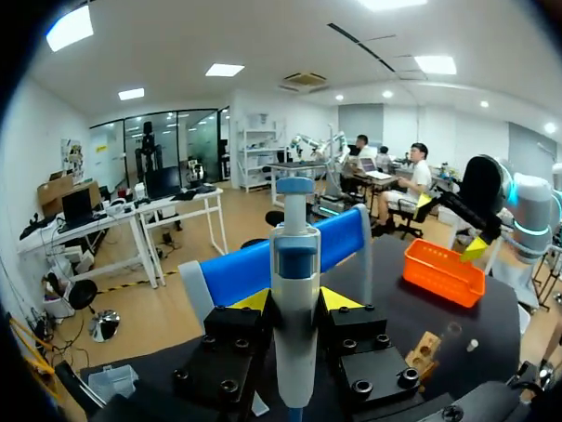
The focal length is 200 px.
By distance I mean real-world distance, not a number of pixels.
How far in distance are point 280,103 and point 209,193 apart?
419.7 cm

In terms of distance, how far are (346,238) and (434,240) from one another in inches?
108.89

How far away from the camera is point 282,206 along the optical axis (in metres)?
3.537

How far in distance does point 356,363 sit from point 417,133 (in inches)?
223.84

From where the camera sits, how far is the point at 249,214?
3262 millimetres

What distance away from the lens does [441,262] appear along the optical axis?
1.589 ft

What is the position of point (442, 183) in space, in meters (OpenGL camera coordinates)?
(2.983, 0.535, -2.734)

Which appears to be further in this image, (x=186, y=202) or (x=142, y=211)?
(x=186, y=202)

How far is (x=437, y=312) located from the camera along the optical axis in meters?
0.344

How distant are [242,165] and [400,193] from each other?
11.605ft

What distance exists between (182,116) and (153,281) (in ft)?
15.812

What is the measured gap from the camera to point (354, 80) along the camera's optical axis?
332.1 cm

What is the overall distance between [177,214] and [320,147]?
2.360 metres

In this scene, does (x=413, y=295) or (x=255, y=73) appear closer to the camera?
(x=413, y=295)

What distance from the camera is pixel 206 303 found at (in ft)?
0.523

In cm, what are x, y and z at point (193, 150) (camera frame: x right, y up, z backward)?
(-252.8, 175.0, -510.5)

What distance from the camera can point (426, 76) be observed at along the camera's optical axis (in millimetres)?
2129

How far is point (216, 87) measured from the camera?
12.591 ft

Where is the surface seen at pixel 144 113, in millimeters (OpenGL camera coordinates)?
(-3685, 2590, -3855)

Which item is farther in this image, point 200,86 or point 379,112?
point 379,112

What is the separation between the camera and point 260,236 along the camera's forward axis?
2506 millimetres

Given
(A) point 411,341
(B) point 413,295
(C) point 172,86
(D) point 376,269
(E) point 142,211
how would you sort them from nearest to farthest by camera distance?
(A) point 411,341 < (B) point 413,295 < (D) point 376,269 < (E) point 142,211 < (C) point 172,86

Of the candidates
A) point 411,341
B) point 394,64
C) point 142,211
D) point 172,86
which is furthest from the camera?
point 172,86
